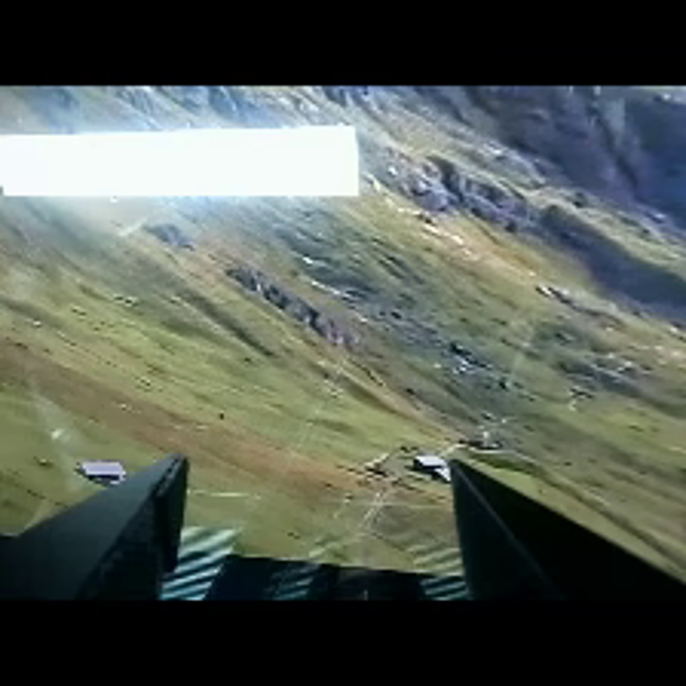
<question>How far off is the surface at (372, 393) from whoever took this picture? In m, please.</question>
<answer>It's 0.313 m away.</answer>
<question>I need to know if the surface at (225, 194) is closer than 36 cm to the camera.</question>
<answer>Yes</answer>
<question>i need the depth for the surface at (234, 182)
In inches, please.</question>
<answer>Looks like 11.2 in.</answer>
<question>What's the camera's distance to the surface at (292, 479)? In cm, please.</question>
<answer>34.6 cm.</answer>
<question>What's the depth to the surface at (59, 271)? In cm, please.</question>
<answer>32.1 cm.</answer>
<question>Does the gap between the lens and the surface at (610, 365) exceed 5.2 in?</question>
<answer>Yes</answer>
